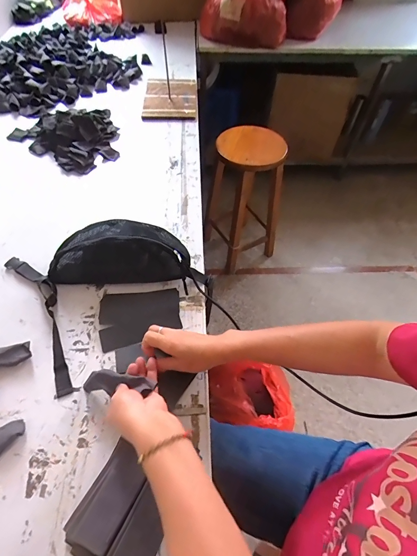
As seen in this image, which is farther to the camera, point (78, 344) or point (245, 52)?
point (245, 52)

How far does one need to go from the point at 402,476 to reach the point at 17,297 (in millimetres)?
662

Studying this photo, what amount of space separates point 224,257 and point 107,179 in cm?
87.9

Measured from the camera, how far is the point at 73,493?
1.409 feet

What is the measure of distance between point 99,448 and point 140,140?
0.844 metres

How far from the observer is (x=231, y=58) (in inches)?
59.69

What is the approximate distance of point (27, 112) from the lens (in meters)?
1.013

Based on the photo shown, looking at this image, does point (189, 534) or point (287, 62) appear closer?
point (189, 534)

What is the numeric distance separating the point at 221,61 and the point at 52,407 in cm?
166.5

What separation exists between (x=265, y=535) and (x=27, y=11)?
7.111 feet

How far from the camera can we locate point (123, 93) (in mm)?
1123

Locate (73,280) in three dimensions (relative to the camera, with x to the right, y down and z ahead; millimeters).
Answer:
(-279, 5, 636)

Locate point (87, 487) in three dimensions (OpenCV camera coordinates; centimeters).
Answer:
(-17.0, 29.5, 43.2)

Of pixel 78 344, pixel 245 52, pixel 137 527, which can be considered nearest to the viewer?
pixel 137 527

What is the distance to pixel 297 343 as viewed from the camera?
435 mm

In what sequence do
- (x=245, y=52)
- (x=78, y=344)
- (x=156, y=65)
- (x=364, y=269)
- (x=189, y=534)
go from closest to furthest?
(x=189, y=534) < (x=78, y=344) < (x=156, y=65) < (x=245, y=52) < (x=364, y=269)

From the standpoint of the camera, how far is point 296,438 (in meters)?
0.569

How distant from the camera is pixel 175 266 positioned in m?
0.623

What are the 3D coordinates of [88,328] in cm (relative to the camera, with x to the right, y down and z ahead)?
(-22.7, 9.4, 58.0)

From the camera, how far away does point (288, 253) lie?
1.747 meters

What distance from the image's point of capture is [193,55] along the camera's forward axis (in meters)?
1.321

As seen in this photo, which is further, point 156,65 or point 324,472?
point 156,65

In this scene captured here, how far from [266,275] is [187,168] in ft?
2.898
